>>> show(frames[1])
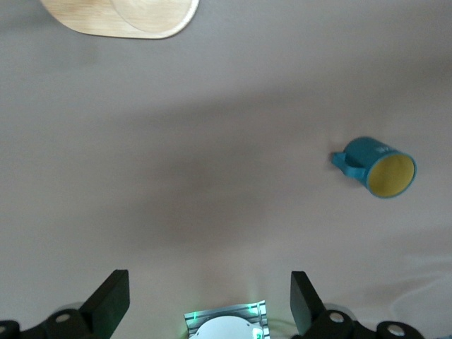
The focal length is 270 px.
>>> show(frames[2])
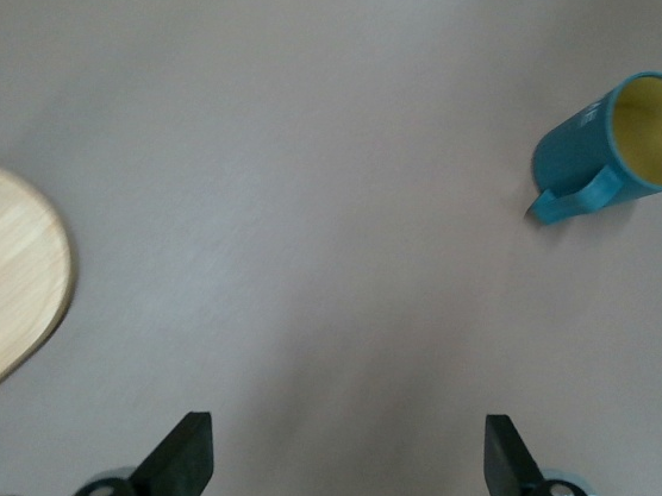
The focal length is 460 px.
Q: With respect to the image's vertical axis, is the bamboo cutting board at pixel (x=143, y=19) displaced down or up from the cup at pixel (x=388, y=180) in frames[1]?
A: up
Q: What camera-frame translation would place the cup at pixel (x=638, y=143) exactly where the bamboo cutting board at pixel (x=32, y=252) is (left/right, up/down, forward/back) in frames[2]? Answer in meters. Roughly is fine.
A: left by 0.41, down by 0.08, back by 0.05
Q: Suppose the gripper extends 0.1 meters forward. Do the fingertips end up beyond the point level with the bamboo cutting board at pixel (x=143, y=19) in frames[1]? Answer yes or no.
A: no
